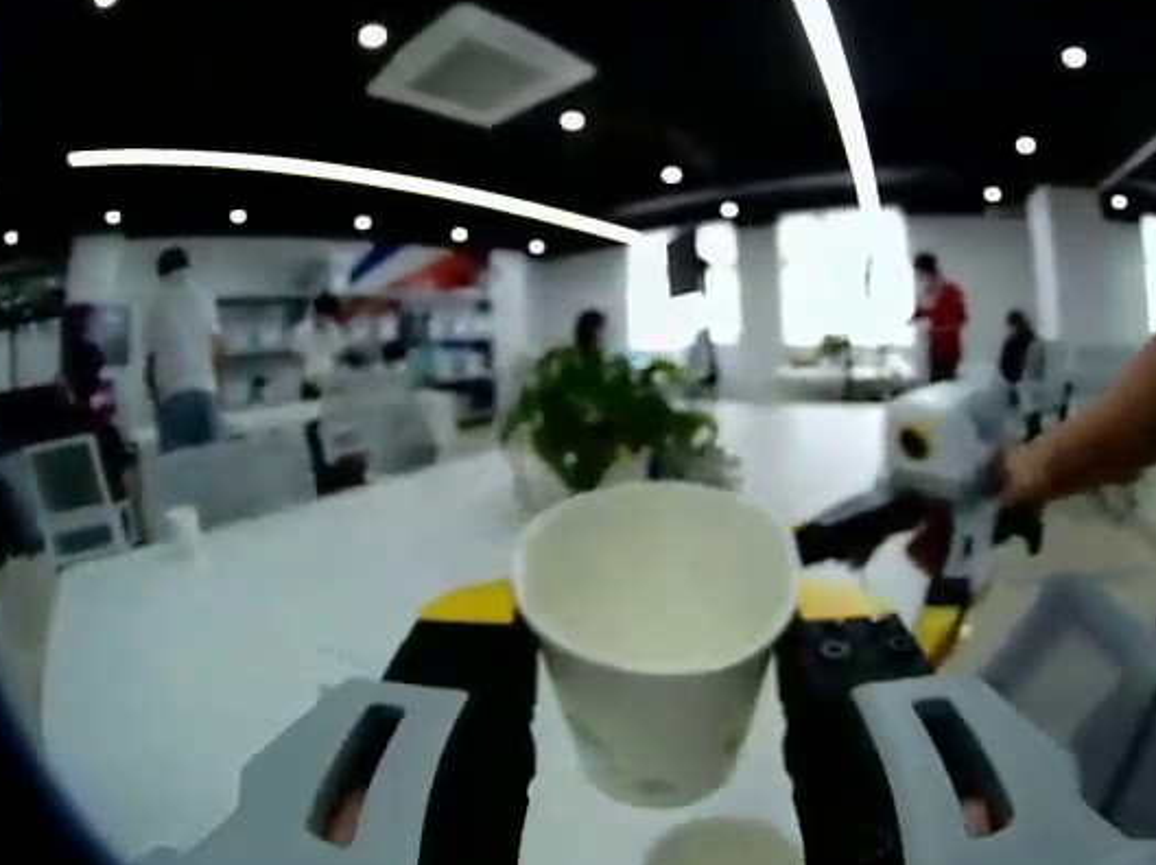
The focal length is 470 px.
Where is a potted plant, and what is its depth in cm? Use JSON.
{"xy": [593, 422], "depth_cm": 73.6}
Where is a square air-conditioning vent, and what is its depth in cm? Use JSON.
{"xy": [477, 68], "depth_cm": 180.8}
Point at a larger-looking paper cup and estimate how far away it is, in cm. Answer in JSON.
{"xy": [643, 697], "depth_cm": 7.5}
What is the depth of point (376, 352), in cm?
467.4
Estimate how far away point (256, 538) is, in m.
0.62
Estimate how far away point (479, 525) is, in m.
0.78
